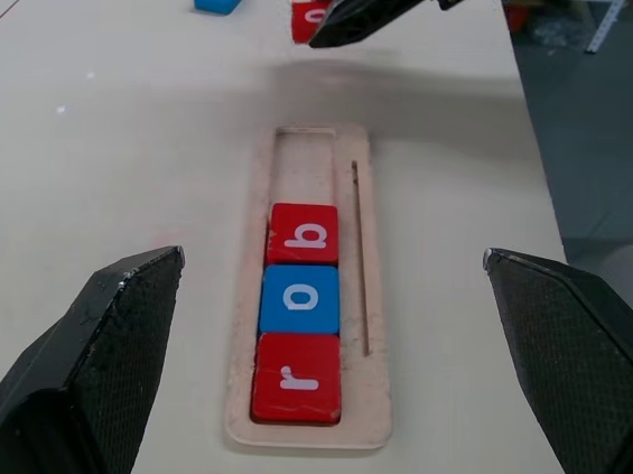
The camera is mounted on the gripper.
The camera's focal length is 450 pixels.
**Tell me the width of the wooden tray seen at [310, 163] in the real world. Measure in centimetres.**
5.9cm

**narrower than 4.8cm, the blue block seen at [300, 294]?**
yes

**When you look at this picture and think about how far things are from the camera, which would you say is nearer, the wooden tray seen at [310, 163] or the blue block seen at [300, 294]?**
the blue block

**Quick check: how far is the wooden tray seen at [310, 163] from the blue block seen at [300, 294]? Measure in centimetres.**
8.1cm

